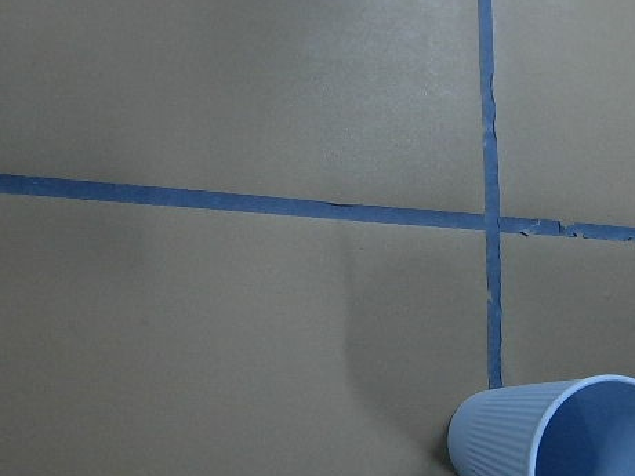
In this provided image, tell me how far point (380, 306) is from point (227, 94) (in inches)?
5.84

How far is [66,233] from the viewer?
0.333 metres

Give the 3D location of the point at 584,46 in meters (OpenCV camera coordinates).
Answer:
(0.180, -0.130, 0.426)

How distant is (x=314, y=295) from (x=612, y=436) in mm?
168

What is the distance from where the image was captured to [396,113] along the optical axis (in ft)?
1.265

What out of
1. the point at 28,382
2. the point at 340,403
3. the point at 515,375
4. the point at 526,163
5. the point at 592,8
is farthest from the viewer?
the point at 592,8

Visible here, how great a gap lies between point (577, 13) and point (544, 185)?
0.127 metres

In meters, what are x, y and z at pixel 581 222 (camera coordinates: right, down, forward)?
(0.169, -0.010, 0.403)

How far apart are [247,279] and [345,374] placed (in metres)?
0.075

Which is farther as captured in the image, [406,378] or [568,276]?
[568,276]

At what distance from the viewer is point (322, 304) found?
1.172 ft

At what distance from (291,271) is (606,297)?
0.663 feet

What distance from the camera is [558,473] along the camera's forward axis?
1.127 ft

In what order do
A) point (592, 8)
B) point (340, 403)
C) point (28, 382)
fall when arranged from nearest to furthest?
point (28, 382) < point (340, 403) < point (592, 8)

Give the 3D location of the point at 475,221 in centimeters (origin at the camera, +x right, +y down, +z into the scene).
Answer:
(9.6, -1.0, 38.7)

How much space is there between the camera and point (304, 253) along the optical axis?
0.360 meters

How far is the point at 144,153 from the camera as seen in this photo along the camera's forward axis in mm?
348

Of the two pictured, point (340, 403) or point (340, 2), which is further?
point (340, 2)

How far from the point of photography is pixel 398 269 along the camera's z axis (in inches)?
14.58

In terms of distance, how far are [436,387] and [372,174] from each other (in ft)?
0.420

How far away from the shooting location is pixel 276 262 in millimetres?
355

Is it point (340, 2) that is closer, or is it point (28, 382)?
point (28, 382)

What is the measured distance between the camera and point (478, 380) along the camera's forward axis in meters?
0.371
